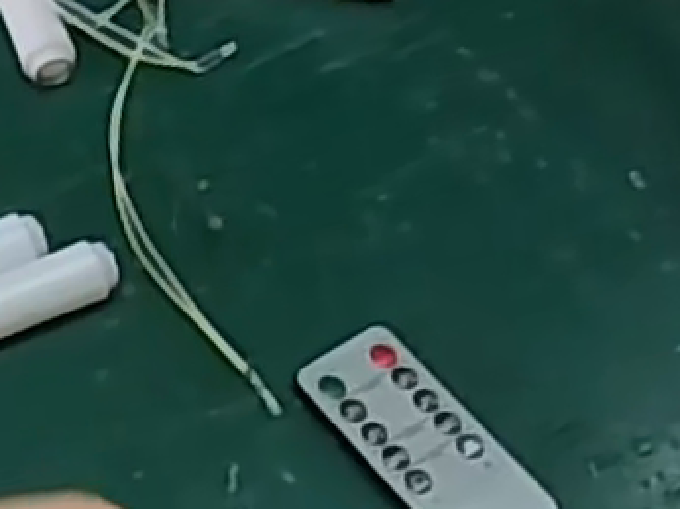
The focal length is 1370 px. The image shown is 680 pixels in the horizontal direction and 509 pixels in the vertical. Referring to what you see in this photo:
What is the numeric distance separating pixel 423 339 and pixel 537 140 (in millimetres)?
115

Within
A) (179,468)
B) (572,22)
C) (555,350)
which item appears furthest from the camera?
(572,22)

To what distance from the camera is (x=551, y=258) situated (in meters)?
0.487

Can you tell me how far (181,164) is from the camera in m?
0.484

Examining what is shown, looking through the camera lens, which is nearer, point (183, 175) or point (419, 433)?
point (419, 433)

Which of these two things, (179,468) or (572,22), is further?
(572,22)

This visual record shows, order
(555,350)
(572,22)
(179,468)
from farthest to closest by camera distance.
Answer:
1. (572,22)
2. (555,350)
3. (179,468)

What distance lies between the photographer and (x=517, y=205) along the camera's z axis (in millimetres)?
502

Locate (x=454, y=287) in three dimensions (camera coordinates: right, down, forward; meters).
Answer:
(0.038, 0.011, 0.467)

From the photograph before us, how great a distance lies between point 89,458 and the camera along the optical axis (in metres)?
0.406

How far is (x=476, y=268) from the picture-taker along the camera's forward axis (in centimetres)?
47.6

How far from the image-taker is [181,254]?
0.459 meters

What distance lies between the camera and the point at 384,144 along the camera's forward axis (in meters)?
0.510

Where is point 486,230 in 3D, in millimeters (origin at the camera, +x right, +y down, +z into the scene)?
(50, -8, 489)

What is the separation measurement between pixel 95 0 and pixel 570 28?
0.193m

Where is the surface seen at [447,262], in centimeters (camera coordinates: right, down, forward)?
(3.6, 0.3, 47.4)

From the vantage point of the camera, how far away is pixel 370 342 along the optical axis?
44.3 centimetres

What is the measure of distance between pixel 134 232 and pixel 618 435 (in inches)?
6.69

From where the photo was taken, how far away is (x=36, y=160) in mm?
476

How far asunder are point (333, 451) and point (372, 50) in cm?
18.6

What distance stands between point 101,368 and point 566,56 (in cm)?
24.1
